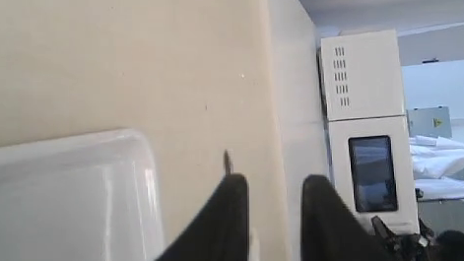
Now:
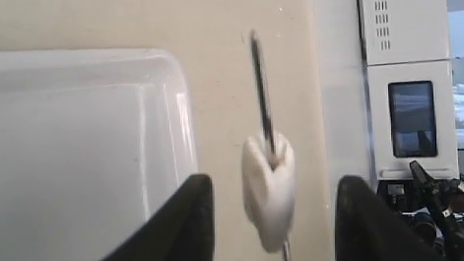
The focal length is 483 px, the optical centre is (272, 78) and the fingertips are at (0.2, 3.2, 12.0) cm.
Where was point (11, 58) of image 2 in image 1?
[2, 154]
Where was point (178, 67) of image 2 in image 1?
[147, 143]
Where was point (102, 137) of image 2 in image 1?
[76, 217]
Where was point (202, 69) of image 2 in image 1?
[168, 142]
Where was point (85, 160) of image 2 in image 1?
[59, 240]
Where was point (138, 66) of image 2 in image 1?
[110, 147]
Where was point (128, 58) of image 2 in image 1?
[101, 141]
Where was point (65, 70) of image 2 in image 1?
[46, 158]
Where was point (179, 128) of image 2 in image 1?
[147, 202]
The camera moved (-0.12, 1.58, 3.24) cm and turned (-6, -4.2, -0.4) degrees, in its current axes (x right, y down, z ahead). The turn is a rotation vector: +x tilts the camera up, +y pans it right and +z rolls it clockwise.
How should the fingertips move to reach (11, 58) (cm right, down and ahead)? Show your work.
Match in image 1: (2, 154)
Lens distortion: small
With the camera's turn undone = (2, 154) rotated by (6, 4.2, 0.4) degrees = (49, 99)
Shift in y = 99 - 58 = 41 px
Pixels from centre = 99 - 78 = 21 px
Depth = (focal length × move down - pixels from centre × move ahead) / shift = (483 × 1.58 - 21 × 3.24) / 41 = (763.14 - 68.04) / 41 = 695.1 / 41 = 17.0 cm
Right of the camera = (x - centre x) × depth / focal length = (11 - 272) × 17.0 / 483 = -9.2 cm
Down from the camera = (y - centre y) × depth / focal length = (58 - 78) × 17.0 / 483 = -0.7 cm
From the fingertips = (right, down, depth) - fingertips = (-9.2, -0.7, 17.0) - (0.2, 3.2, 12.0) = (-9.4, -3.9, 5.0) cm
Between the fingers? no
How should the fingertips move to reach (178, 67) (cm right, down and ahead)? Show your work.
Match in image 1: (147, 143)
Lens distortion: small
With the camera's turn undone = (147, 143) rotated by (6, 4.2, 0.4) degrees = (185, 91)
Shift in y = 91 - 67 = 24 px
Pixels from centre = 91 - 78 = 13 px
Depth = (focal length × move down - pixels from centre × move ahead) / shift = (483 × 1.58 - 13 × 3.24) / 24 = (763.14 - 42.12) / 24 = 721.02 / 24 = 30.0 cm
Right of the camera = (x - centre x) × depth / focal length = (178 - 272) × 30.0 / 483 = -5.8 cm
Down from the camera = (y - centre y) × depth / focal length = (67 - 78) × 30.0 / 483 = -0.7 cm
From the fingertips = (right, down, depth) - fingertips = (-5.8, -0.7, 30.0) - (0.2, 3.2, 12.0) = (-6.0, -3.9, 18.0) cm
Between the fingers? no
